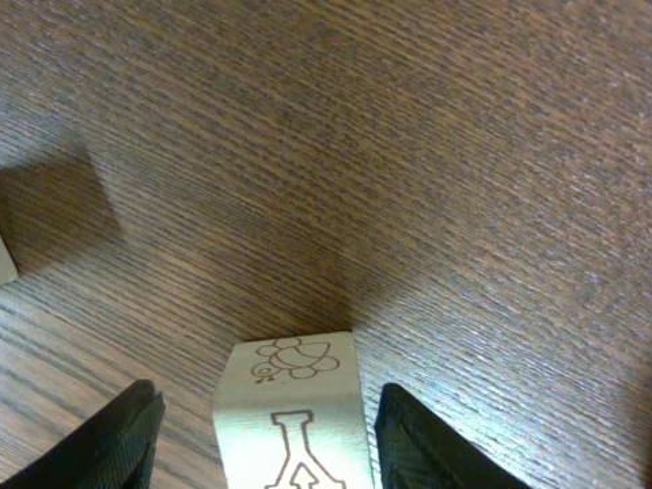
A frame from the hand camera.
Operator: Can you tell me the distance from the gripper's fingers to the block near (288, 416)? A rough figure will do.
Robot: 1 centimetre
